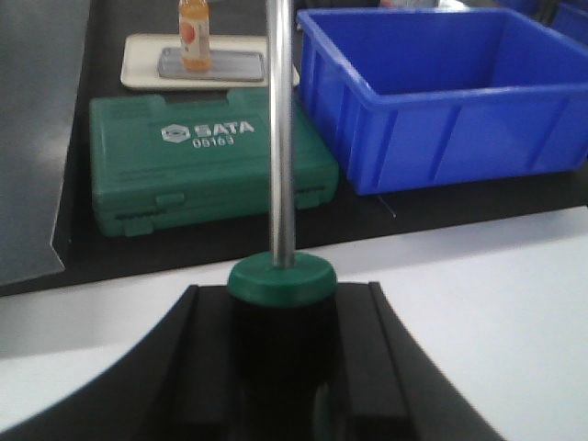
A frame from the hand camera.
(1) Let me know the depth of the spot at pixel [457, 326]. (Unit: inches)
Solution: ~23.3 in.
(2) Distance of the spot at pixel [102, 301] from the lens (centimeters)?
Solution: ~57.9 cm.
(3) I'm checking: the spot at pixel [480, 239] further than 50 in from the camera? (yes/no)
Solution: No.
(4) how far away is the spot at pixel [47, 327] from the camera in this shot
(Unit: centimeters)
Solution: ~54.4 cm.
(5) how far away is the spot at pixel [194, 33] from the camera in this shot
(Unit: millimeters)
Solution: ~946 mm.
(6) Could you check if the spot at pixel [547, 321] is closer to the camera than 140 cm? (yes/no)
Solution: Yes.
